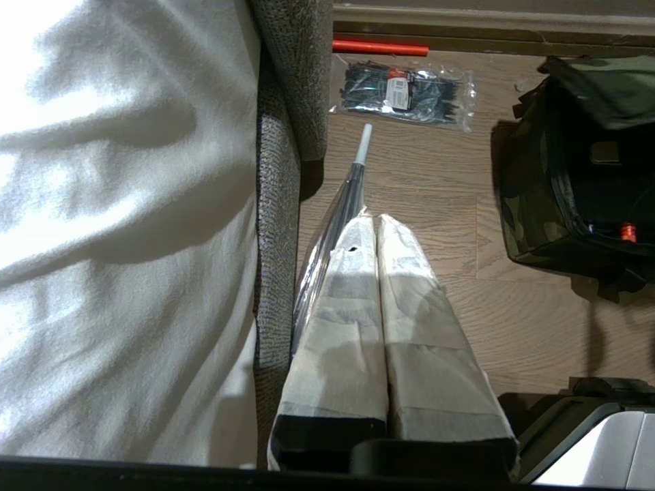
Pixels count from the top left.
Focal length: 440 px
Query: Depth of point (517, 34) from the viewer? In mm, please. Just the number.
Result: 682
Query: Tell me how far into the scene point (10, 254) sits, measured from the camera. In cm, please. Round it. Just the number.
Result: 11
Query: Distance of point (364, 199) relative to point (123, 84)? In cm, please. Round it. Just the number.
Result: 56
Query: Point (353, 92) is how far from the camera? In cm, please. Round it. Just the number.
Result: 71
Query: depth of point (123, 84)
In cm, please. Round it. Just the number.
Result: 14
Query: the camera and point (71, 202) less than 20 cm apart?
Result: Yes
